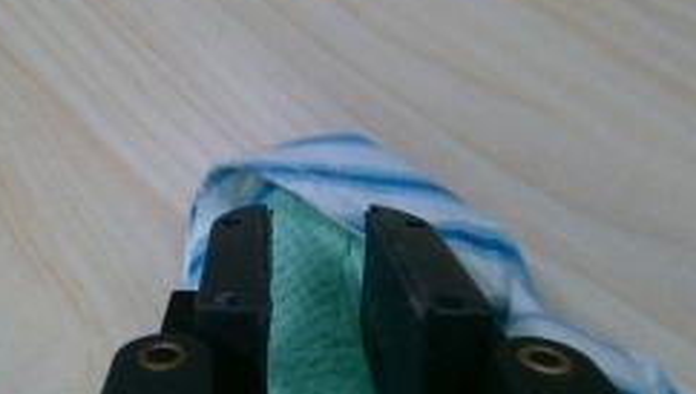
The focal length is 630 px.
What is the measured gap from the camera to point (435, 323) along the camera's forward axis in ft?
0.244

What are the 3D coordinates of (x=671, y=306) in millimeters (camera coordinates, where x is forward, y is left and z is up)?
(146, -69, -24)

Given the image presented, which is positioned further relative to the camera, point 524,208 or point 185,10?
point 185,10

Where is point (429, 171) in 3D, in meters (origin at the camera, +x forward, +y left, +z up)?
(0.157, -0.019, 0.006)

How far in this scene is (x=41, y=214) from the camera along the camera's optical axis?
5.71 inches

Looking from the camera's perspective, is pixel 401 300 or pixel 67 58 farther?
pixel 67 58

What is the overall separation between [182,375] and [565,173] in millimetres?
120

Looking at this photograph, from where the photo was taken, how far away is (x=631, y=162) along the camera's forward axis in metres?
0.162

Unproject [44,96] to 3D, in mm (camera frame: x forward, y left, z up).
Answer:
(161, 83, 28)

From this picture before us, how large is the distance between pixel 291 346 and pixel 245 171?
4.5 centimetres

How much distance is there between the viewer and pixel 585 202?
6.15 inches

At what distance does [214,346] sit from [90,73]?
0.392 ft

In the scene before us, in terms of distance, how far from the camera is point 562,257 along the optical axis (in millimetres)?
149

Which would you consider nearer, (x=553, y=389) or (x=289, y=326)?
(x=553, y=389)

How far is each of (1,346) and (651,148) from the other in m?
0.161

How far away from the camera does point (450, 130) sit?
16.3 centimetres

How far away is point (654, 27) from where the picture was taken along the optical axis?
0.182 metres

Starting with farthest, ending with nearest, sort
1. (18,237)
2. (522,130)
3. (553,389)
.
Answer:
(522,130)
(18,237)
(553,389)

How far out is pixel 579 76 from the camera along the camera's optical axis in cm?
17.3

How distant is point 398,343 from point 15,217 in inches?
4.26

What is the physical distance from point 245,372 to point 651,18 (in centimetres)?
16.0

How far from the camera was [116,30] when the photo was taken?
0.172m

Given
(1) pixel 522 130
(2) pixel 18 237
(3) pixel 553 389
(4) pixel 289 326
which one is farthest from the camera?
(1) pixel 522 130
